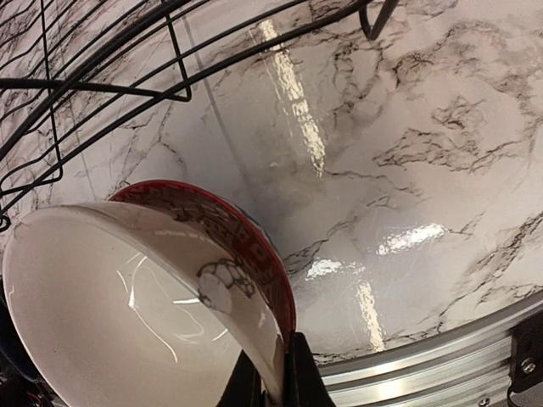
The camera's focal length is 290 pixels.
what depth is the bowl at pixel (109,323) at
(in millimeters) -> About 115mm.
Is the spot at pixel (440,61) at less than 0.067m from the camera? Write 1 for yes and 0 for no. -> 0
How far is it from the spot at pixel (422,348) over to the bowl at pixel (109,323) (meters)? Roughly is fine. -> About 0.18m.
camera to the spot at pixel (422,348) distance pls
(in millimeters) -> About 156mm.
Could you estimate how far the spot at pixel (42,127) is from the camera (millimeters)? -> About 206mm.
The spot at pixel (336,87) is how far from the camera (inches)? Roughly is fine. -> About 6in.
